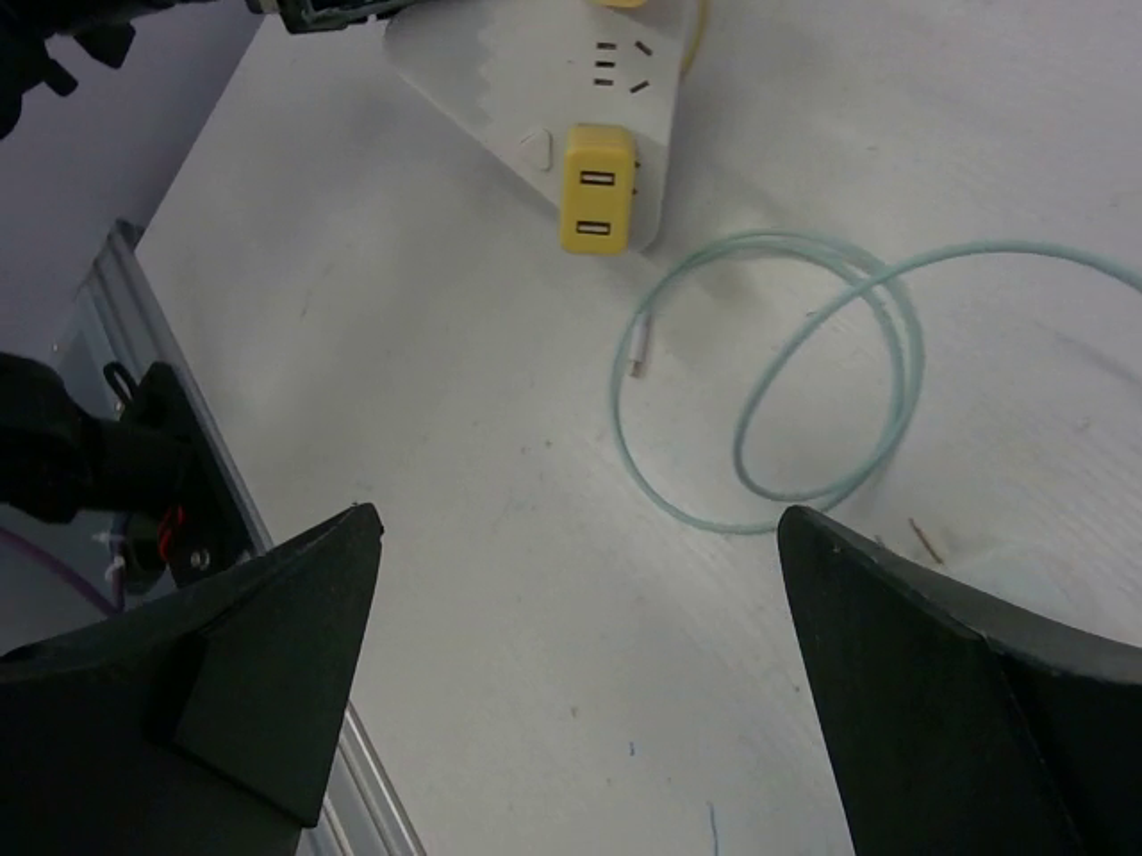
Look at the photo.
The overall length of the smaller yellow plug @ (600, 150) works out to 4.6 cm.
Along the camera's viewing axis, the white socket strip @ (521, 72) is 26.1 cm out.
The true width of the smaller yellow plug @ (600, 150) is 2.4 cm.
